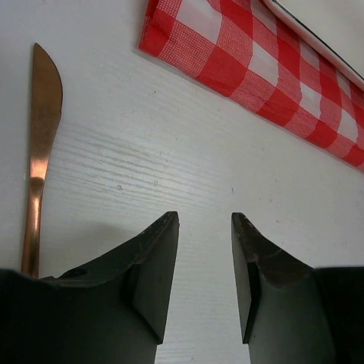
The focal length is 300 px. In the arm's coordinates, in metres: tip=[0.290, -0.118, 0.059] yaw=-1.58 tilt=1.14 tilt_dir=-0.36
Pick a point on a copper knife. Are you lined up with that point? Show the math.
Copper knife: at (40, 144)
Going straight down, the gripper lands at: (159, 220)
Gap right in the image ~ -0.071 m
Gap up in the image ~ 0.039 m
Image right, in the arm's axes = (cos(yaw), sin(yaw)) = (cos(-1.58), sin(-1.58)) = (-0.009, -1.000)
Image up, in the arm's axes = (-sin(yaw), cos(yaw)) = (1.000, -0.009)
Move = gap right * image right + gap up * image up = -0.071 * (-0.009, -1.000) + 0.039 * (1.000, -0.009) = (0.040, 0.071) m
Goal = tip + move = (0.290, -0.118) + (0.040, 0.071) = (0.330, -0.047) m
Length of the move = sqrt(0.040**2 + 0.071**2) = 0.081 m
Lined up (within 0.02 m)? 0.081 >= 0.02, so no
